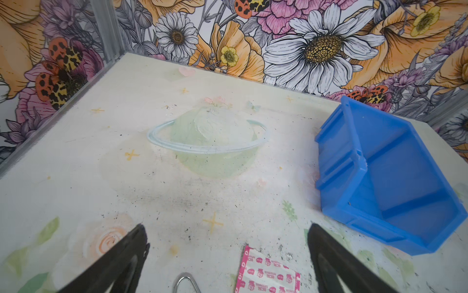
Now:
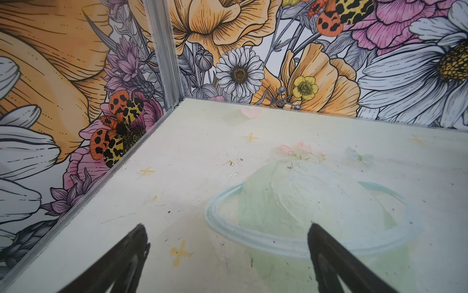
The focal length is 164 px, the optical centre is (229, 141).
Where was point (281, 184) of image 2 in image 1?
[201, 120]
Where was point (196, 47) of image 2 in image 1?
[134, 3]
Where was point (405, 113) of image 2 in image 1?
[290, 82]
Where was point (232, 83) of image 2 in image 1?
[172, 44]
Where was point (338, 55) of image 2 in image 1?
[249, 33]
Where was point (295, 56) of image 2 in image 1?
[221, 28]
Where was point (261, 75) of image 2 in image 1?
[196, 40]
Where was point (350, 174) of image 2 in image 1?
[244, 116]
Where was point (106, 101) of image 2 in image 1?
[45, 46]
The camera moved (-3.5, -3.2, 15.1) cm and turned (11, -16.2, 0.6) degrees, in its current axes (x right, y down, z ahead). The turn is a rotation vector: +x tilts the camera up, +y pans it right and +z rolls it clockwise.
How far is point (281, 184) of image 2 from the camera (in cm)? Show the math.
Match in image 1: (201, 120)
Lens distortion: small
Corrected for the turn = (201, 120) rotated by (-11, 16.2, -0.6) degrees = (248, 152)
Shift in x = 248 - 281 = -33 px
Pixels from centre = 248 - 229 = 19 px
Depth = (focal length * move right - pixels from centre * move ahead) / shift = (164 * (-3.5) - 19 * 15.1) / (-33) = (-574 - 286.9) / (-33) = -860.9 / (-33) = 26.1 cm
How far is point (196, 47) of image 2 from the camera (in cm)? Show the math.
Match in image 1: (134, 3)
Lens distortion: small, but non-square pixels can throw off triangulation
Estimated depth ≈ 43.6 cm
